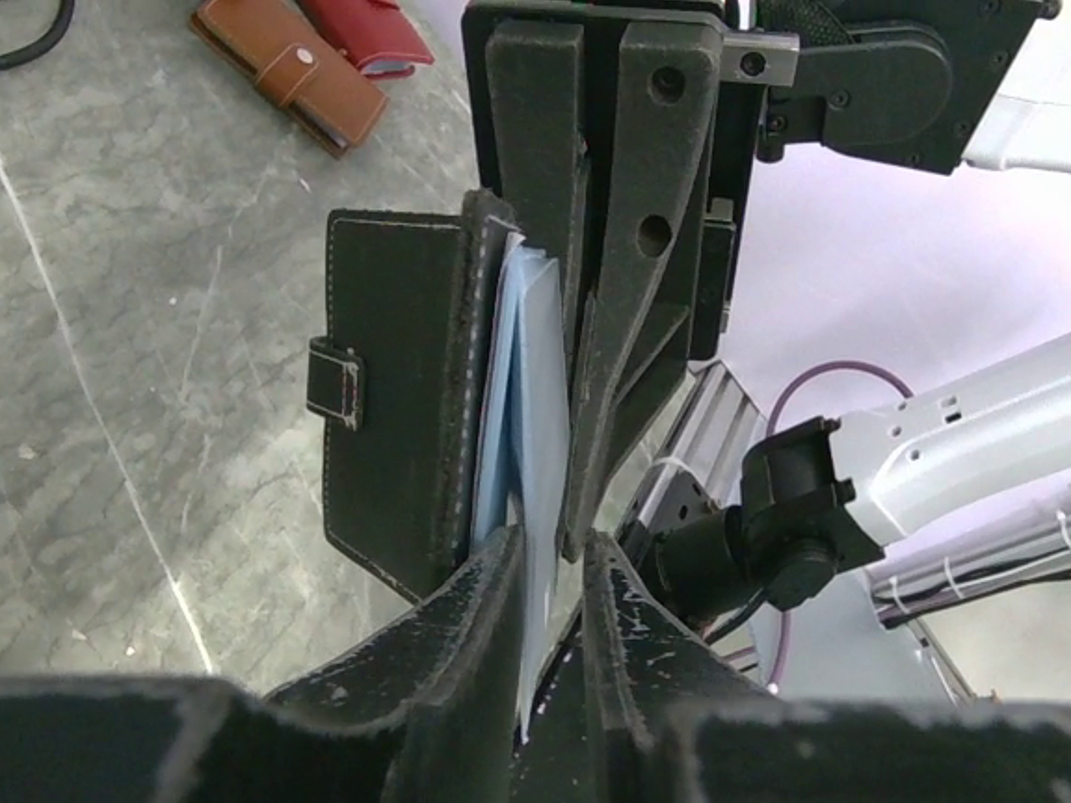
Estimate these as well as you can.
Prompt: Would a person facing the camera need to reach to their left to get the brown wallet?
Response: no

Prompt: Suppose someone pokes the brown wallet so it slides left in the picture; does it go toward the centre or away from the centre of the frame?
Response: away from the centre

